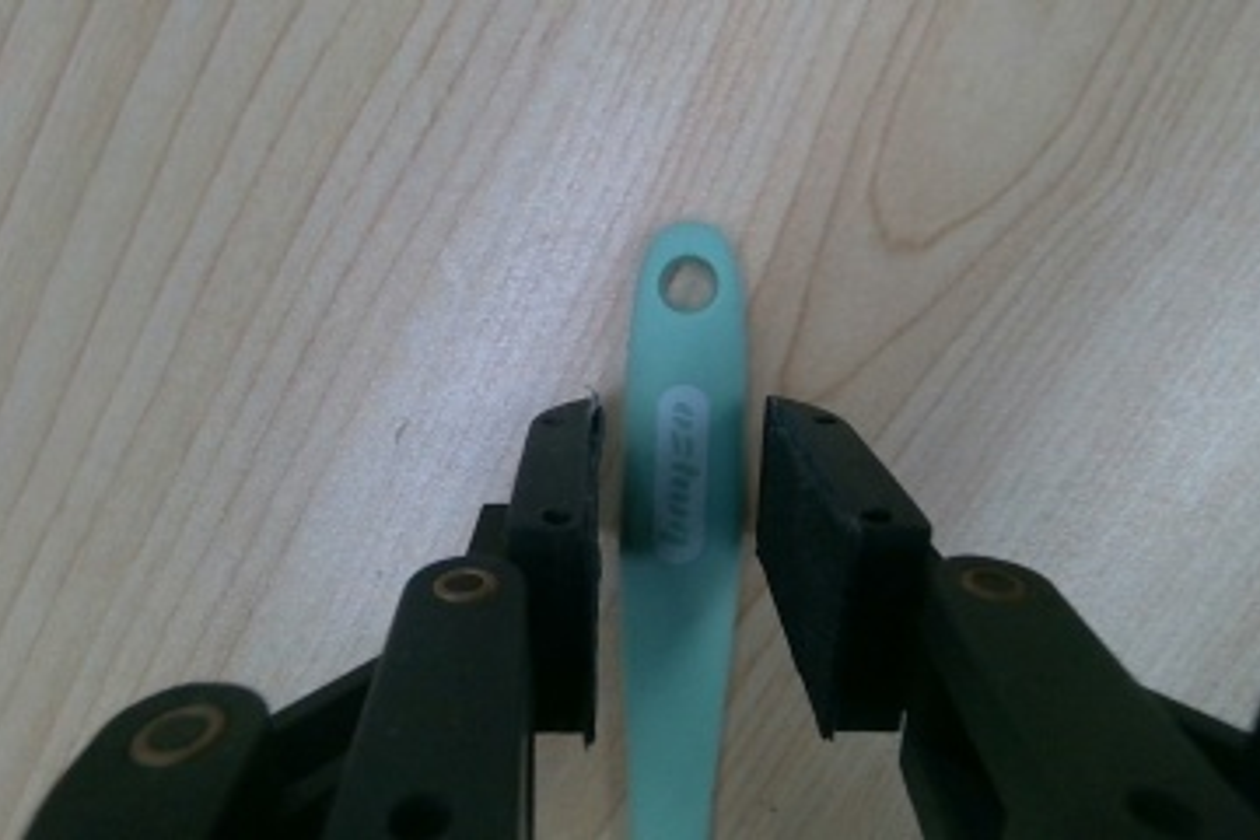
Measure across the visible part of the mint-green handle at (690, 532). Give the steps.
Actual span ~ 1.4 cm
Endpoints: (624, 532), (740, 532)
Span in the image = 740 - 624 = 116 px
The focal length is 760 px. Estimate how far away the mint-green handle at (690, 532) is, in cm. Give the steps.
Distance = focal length * actual span / span in the image = 760 * 1.4 / 116 = 9.2 cm
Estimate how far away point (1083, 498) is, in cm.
10.9
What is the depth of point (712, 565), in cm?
9.4
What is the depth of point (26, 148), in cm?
11.7
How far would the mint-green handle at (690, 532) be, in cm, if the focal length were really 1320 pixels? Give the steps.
Distance = focal length * actual span / span in the image = 1320 * 1.4 / 116 = 15.9 cm
